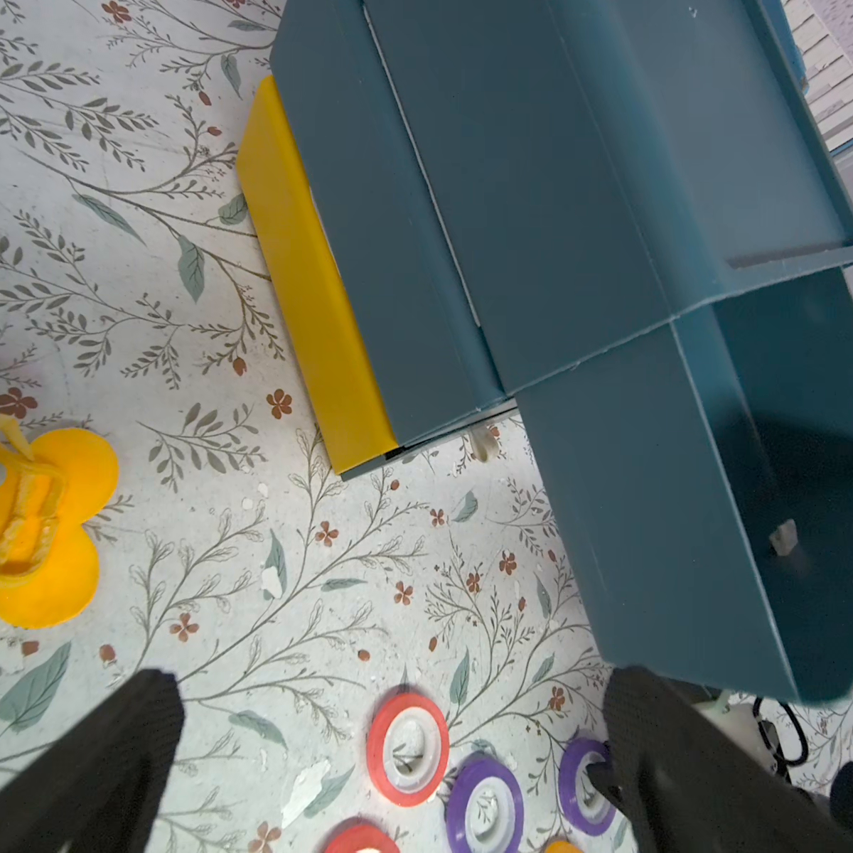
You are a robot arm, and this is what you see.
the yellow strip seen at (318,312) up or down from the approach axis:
up
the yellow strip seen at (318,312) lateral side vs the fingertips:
left
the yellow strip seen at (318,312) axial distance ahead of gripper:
19 centimeters
